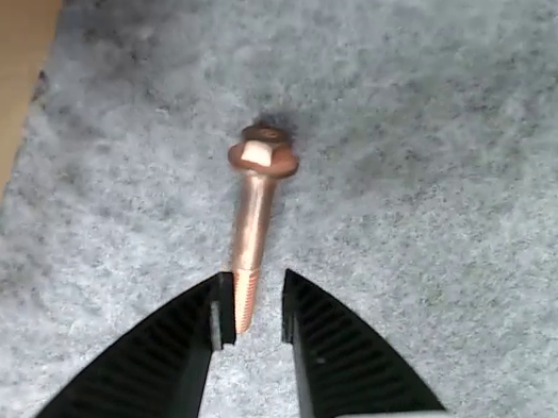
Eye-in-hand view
### Find the depth of point <282, 246>. Give it in centimeters.
17.7cm

### Estimate the distance from the camera to the grey felt mat at <458, 118>. Give it in centimeters.
16.1cm

### What's the depth to point <370, 146> (centimeters)?
16.3cm

